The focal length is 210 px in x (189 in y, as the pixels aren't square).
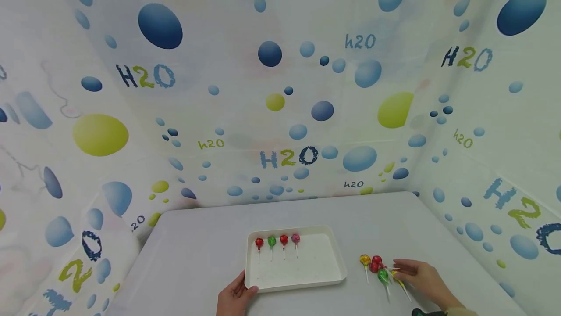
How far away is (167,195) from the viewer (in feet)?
2.569

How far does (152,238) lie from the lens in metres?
0.695

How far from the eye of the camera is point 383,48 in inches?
21.04

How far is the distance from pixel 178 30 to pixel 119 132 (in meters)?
0.352

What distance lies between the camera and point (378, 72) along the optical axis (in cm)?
57.3

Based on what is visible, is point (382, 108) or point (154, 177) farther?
point (154, 177)

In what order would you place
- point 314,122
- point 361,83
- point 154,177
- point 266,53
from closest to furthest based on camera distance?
point 266,53 → point 361,83 → point 314,122 → point 154,177

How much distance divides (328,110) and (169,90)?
433 mm

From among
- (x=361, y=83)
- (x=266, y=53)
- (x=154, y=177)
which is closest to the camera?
(x=266, y=53)

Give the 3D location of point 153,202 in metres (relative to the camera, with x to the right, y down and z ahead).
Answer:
(-0.479, 0.183, 0.758)

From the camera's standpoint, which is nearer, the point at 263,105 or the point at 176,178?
the point at 263,105

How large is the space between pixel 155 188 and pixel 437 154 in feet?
3.349

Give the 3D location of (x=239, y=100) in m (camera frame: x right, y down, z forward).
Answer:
(-0.128, -0.173, 0.576)

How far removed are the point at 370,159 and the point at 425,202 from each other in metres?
0.335

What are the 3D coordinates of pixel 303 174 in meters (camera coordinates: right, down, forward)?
(0.064, 0.072, 0.780)

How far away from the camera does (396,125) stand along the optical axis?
2.165 feet

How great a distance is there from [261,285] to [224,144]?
1.509ft

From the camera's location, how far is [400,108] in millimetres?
635

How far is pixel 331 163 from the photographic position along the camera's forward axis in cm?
76.1

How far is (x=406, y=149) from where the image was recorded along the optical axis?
31.57 inches

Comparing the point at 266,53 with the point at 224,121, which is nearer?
the point at 266,53

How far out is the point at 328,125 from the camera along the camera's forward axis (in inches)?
25.87

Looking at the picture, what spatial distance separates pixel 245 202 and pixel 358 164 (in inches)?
18.59
